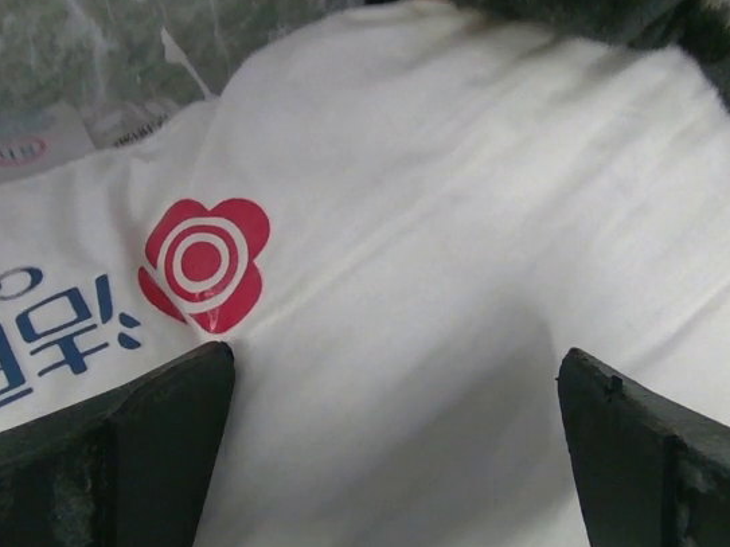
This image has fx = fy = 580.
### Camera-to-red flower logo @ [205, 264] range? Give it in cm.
15.9 cm

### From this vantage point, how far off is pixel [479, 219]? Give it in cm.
16.0 cm

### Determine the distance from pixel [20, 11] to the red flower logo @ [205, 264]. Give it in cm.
27.3 cm

